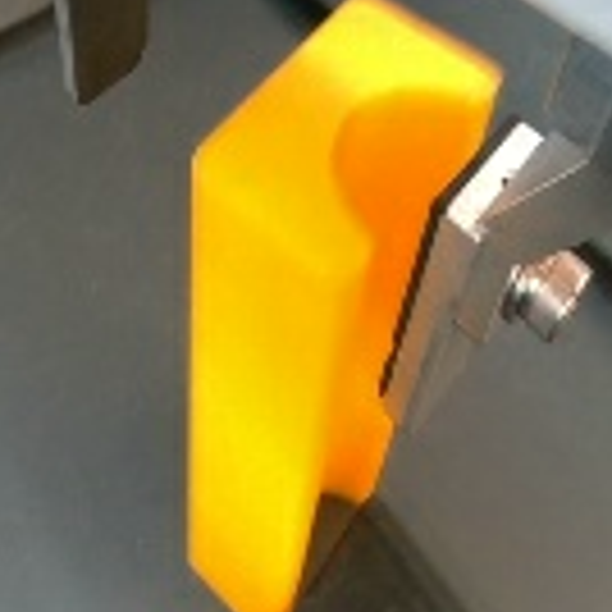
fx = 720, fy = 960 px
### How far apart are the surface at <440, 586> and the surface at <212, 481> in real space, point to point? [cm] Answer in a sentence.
The distance from the surface at <440, 586> to the surface at <212, 481> is 4.9 centimeters.

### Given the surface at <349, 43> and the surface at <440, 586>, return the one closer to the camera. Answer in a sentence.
Depth-wise, of the surface at <349, 43> and the surface at <440, 586>, the nearer is the surface at <349, 43>.

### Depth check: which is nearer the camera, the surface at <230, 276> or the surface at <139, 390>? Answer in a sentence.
Checking the surface at <230, 276> against the surface at <139, 390>, the one with less depth is the surface at <230, 276>.

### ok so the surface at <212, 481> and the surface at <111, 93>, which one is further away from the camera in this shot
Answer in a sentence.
Of the surface at <212, 481> and the surface at <111, 93>, the more remote from the camera is the surface at <111, 93>.

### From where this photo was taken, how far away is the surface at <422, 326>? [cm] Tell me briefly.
The surface at <422, 326> sits 12.1 centimeters from the camera.

